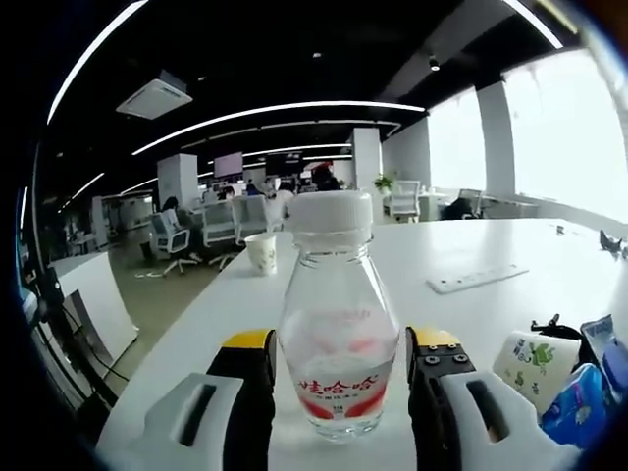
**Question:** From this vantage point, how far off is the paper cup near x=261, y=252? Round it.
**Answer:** 0.4 meters

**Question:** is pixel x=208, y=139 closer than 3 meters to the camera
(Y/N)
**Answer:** N

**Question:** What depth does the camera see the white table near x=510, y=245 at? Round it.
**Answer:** 0.5 meters

